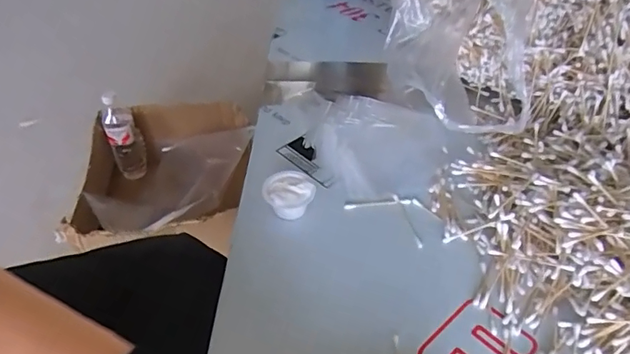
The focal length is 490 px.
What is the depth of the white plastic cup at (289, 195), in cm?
52.2
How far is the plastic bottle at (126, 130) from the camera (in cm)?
117.1
